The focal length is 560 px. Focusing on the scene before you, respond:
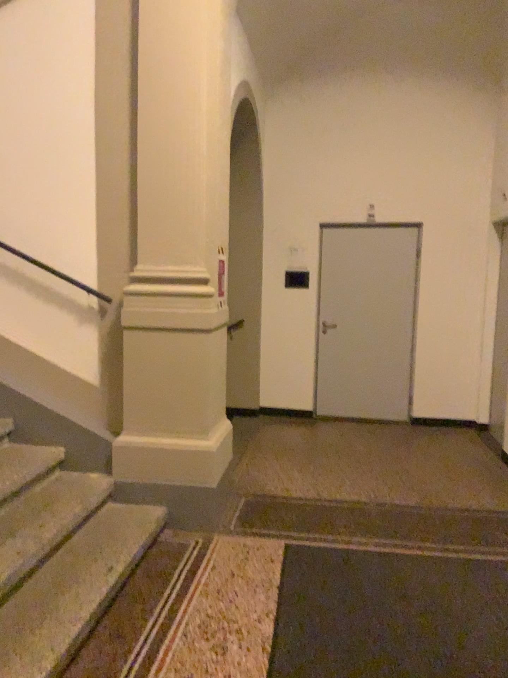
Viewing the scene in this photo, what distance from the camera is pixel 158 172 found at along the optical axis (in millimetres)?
3207

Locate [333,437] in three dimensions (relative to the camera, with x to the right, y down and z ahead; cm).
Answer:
(70, 92, 492)

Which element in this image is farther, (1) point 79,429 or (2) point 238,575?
(1) point 79,429

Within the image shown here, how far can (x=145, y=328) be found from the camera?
323cm

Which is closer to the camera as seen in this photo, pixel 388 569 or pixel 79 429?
pixel 388 569

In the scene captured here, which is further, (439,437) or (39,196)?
(439,437)

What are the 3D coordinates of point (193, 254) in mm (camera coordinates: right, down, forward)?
(-339, -438, 3197)

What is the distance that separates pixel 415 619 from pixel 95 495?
1.76 meters

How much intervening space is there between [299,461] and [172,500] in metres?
1.37

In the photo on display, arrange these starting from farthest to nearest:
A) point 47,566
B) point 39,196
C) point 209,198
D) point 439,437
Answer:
point 439,437 → point 39,196 → point 209,198 → point 47,566

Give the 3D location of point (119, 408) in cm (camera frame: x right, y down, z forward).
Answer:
(-82, 47, 344)

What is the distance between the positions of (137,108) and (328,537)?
2.67 metres

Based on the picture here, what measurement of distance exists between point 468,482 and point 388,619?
1939 millimetres

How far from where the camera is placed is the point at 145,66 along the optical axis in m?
3.17

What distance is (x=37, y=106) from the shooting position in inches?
133

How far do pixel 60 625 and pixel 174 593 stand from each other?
21.6 inches

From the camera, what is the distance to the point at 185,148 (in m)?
3.16

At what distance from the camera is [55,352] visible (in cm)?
351

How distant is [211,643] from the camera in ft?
7.48

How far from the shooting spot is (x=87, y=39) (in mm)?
3270

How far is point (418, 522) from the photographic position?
3.44 meters

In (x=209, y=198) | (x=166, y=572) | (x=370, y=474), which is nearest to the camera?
(x=166, y=572)

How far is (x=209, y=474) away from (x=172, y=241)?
1.36m
